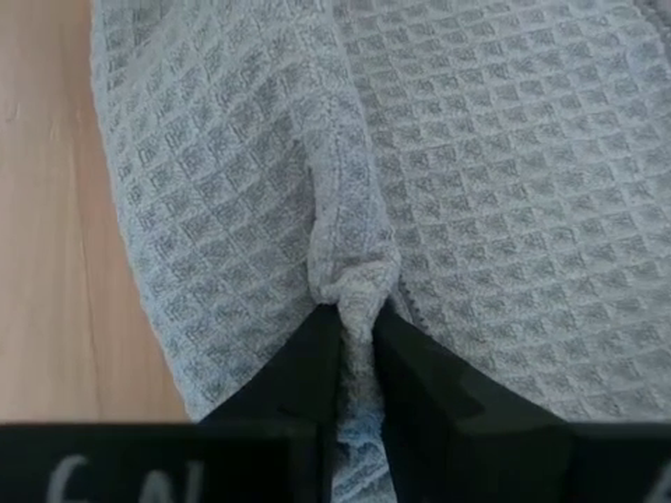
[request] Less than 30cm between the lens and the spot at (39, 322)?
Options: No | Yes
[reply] Yes
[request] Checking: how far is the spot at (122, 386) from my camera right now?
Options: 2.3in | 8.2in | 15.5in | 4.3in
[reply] 4.3in
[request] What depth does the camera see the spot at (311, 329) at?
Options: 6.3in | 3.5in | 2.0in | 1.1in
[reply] 3.5in
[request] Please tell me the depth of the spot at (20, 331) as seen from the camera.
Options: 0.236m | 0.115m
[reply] 0.115m
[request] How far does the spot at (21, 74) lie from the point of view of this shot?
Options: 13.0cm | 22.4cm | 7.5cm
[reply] 13.0cm
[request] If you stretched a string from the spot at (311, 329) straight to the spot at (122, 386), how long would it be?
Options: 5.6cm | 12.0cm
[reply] 5.6cm
